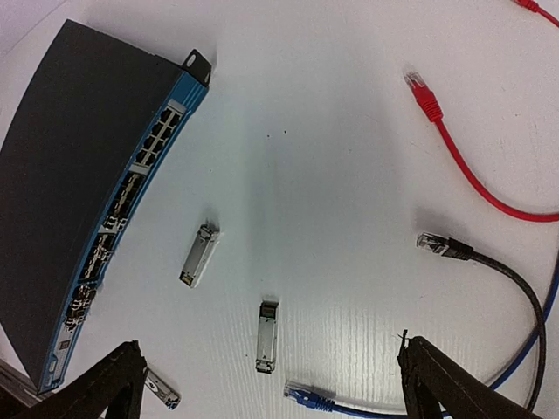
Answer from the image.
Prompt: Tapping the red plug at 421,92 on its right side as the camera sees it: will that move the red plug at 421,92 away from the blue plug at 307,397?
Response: No

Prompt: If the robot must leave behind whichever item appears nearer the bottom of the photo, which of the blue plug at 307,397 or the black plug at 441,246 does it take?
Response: The black plug

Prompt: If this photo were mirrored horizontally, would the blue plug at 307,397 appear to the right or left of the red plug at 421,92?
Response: Right

